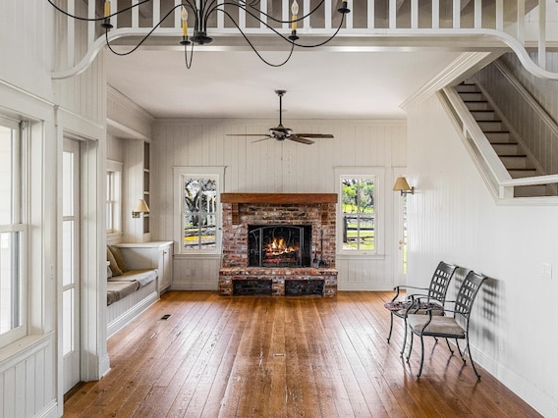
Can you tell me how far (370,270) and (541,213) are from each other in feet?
17.1

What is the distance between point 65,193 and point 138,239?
14.1 feet

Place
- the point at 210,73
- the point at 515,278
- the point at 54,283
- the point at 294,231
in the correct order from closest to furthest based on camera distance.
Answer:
the point at 54,283 < the point at 515,278 < the point at 210,73 < the point at 294,231

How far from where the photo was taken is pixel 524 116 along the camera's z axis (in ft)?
19.2

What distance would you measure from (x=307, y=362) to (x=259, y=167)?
4678 millimetres

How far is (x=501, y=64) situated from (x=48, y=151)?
225 inches

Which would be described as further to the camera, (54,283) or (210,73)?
(210,73)

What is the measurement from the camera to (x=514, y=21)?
4047mm

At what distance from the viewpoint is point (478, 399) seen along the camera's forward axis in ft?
12.3

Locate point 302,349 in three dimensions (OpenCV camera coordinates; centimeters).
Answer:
(25, 154, 505)

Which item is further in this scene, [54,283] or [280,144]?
[280,144]

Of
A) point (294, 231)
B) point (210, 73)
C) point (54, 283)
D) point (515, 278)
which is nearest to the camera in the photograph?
point (54, 283)

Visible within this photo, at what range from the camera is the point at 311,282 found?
828 centimetres

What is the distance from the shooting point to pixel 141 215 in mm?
7964

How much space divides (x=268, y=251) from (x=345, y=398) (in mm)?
4913

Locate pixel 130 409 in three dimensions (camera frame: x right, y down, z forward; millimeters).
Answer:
(-1134, 1530, 3523)

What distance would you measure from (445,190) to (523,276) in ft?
6.14

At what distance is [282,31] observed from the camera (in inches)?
139

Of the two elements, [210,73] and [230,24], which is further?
[210,73]

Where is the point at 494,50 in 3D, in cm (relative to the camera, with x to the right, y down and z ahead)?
(188, -139, 405)

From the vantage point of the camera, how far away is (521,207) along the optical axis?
393cm

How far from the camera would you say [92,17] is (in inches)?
131

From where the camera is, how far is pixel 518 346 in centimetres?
395
